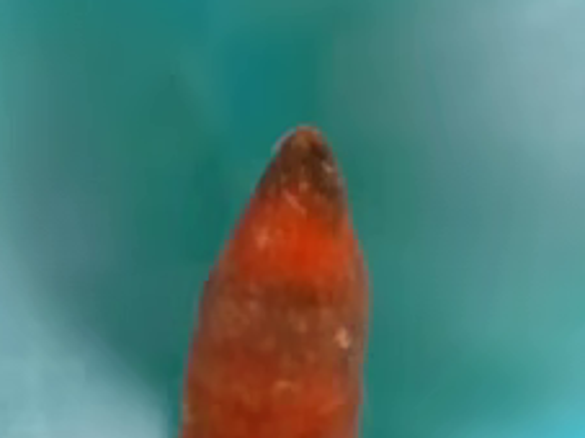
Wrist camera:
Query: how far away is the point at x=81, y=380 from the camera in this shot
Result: About 10.4 centimeters.
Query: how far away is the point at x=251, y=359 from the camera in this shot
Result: About 8.1 centimeters.
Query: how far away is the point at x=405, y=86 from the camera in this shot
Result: About 9.8 centimeters.
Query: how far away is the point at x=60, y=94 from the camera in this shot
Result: About 9.6 centimeters.
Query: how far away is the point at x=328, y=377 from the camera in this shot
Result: About 8.2 centimeters.
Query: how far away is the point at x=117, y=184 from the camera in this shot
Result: About 9.8 centimeters.
